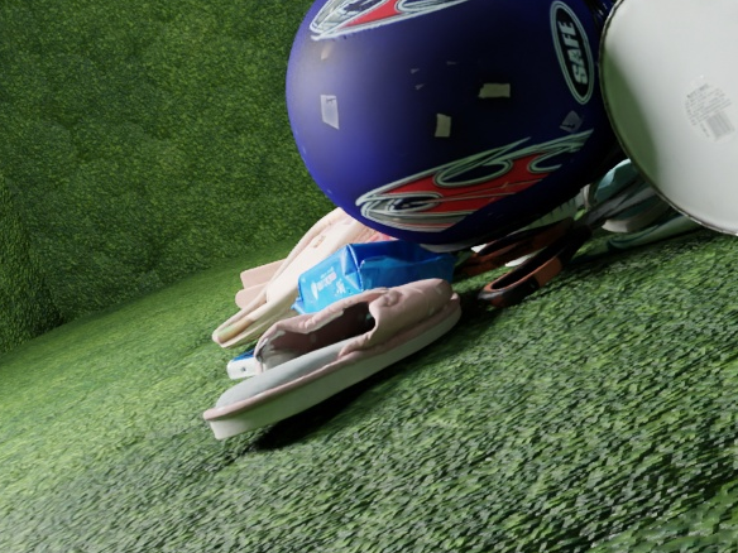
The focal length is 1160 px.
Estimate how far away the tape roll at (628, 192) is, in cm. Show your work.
Edges: (581, 222), (645, 176)
Real size: about 6.8 cm
Apparent size = sqrt((645 - 581)^2 + (222 - 176)^2) = 79 px
Depth = focal length * real size / apparent size = 1160 * 6.8 / 79 = 99.8 cm
